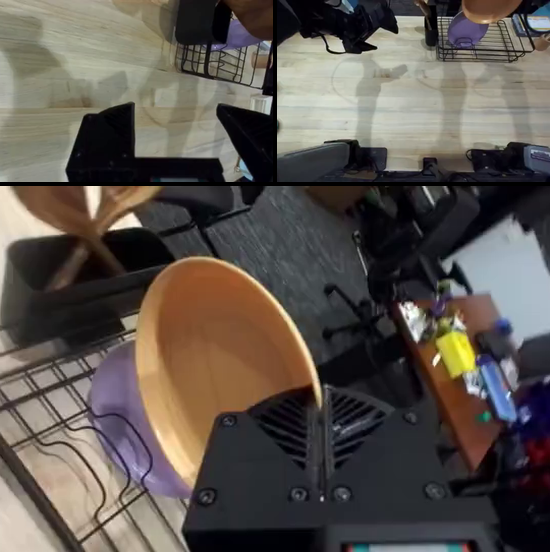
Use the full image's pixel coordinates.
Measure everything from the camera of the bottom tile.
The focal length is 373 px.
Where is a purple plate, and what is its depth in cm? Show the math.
Location: (123, 435)
Edges: (103, 360), (156, 494)
Size in the image = √((156 - 103)² + (494 - 360)²) = 144 px
Actual size ≈ 15.4 cm
Depth = focal length · actual size / size in the image = 373 · 15.4 / 144 = 39.9 cm
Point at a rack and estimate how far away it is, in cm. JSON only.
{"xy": [27, 444], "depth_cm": 36.4}
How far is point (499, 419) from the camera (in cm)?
172.4
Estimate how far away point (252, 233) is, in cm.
237.2
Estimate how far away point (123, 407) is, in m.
0.40
